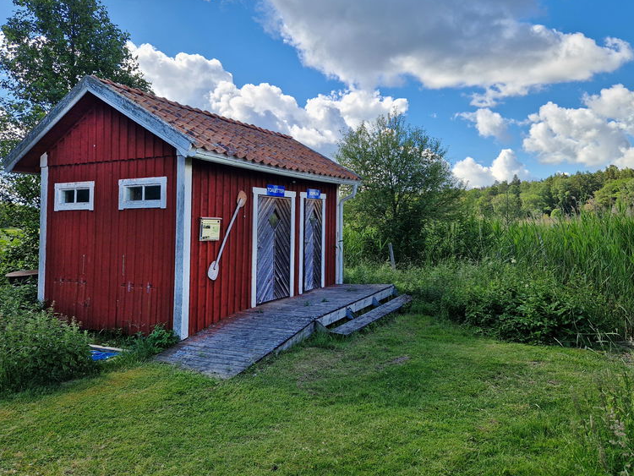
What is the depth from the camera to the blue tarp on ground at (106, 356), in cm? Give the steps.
Edges: (90, 351), (118, 354)
Real size parallel to the image plane: about 38.7 cm
Size in the image = sqrt((118 - 90)^2 + (354 - 351)^2) = 28 px
Focal length: about 430 px
Distance = focal length * real size / size in the image = 430 * 38.7 / 28 = 594.3 cm
